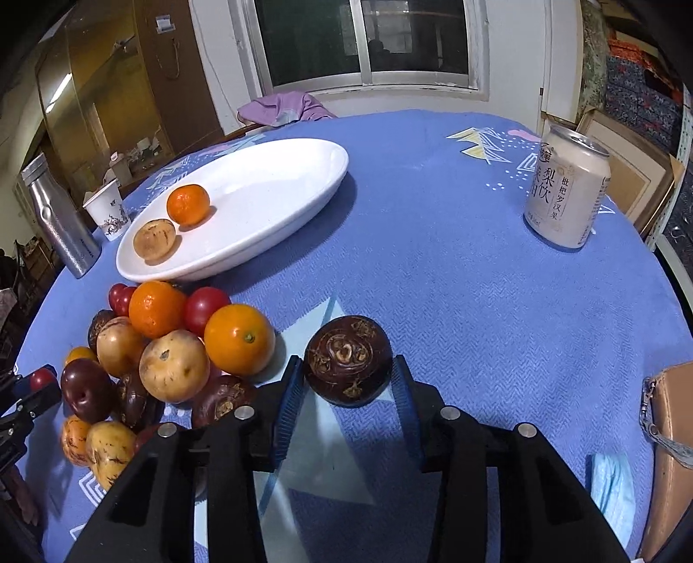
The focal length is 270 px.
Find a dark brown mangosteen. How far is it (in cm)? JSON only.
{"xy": [348, 359], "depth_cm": 11.0}
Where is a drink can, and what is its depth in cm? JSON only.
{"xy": [565, 190], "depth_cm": 13.2}
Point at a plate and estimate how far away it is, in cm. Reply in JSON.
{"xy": [268, 199], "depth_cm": 24.8}
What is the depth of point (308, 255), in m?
0.192
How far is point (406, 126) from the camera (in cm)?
36.8
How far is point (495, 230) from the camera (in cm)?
18.8
